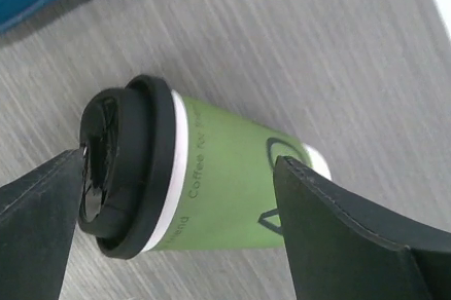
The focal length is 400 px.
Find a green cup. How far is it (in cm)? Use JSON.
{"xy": [178, 166], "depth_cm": 18.2}
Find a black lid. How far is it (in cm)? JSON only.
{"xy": [128, 122], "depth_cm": 17.9}
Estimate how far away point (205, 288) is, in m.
0.263
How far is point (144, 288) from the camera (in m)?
0.252
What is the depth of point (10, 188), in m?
0.106
